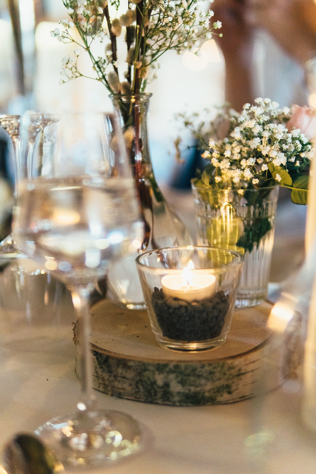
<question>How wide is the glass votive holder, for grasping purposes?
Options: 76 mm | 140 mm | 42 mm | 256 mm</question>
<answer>76 mm</answer>
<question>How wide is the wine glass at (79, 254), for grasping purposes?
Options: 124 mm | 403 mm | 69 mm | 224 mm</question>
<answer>69 mm</answer>
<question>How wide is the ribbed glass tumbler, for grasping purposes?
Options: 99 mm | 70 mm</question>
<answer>70 mm</answer>
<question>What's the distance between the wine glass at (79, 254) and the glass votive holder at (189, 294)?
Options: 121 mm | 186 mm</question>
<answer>121 mm</answer>
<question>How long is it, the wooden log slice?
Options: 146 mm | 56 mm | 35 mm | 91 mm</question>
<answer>146 mm</answer>
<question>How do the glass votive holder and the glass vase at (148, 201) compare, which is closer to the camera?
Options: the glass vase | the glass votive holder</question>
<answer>the glass votive holder</answer>
